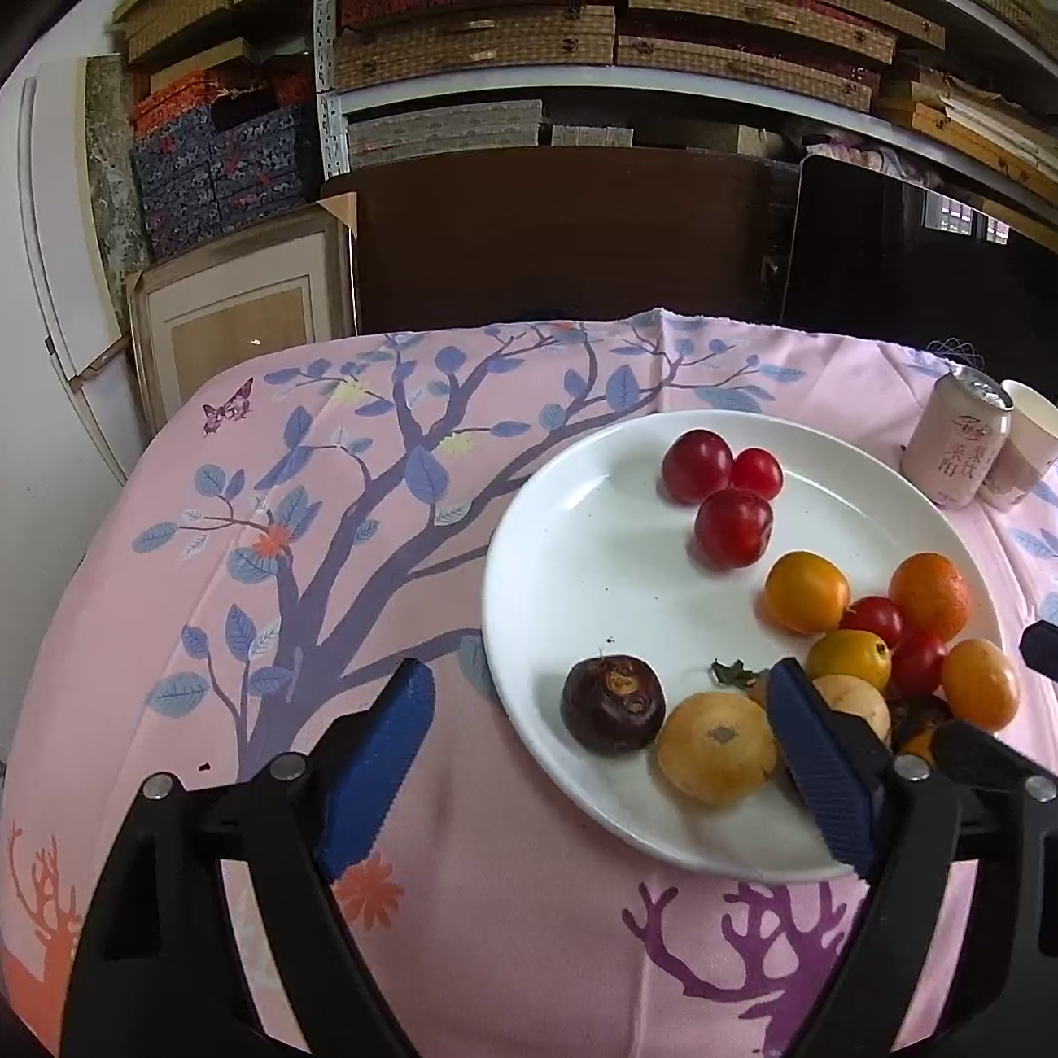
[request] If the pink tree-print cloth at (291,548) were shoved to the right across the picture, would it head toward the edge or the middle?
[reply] the middle
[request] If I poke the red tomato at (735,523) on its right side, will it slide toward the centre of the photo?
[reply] yes
